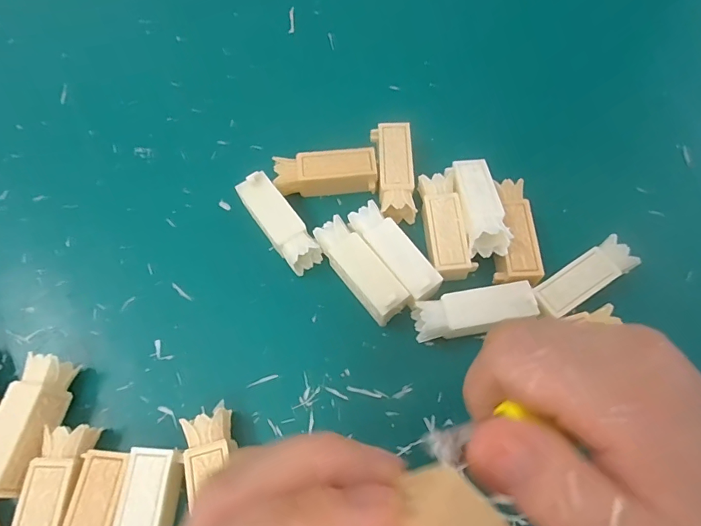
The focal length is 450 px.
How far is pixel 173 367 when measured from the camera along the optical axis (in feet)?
0.79

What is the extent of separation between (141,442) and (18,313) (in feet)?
0.34

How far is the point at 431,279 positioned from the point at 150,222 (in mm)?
171

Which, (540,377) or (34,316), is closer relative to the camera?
(540,377)

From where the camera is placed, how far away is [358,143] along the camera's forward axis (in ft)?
0.96

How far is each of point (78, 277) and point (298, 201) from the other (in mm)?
132

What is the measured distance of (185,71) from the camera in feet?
1.06

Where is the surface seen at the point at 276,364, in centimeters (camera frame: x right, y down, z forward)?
(-3.9, 5.3, 23.9)

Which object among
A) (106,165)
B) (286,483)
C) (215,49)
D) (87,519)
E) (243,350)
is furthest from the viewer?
(215,49)

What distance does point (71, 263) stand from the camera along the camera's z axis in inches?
10.40

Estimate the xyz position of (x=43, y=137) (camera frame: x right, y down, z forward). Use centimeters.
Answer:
(-20.3, -8.3, 30.3)

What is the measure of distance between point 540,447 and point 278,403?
14.9 centimetres

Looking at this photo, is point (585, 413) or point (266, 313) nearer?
point (585, 413)

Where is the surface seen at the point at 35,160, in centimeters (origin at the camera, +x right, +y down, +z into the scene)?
(-20.3, -6.6, 29.6)

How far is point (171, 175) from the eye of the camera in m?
0.29

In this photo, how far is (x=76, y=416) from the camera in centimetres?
22.8

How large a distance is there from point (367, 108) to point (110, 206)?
6.99 inches

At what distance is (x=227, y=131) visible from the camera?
0.987 ft

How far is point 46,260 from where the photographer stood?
0.27m

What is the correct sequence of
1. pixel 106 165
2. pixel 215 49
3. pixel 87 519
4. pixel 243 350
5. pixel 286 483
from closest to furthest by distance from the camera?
pixel 286 483
pixel 87 519
pixel 243 350
pixel 106 165
pixel 215 49

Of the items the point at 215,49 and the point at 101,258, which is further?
the point at 215,49

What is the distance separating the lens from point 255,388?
0.769 feet
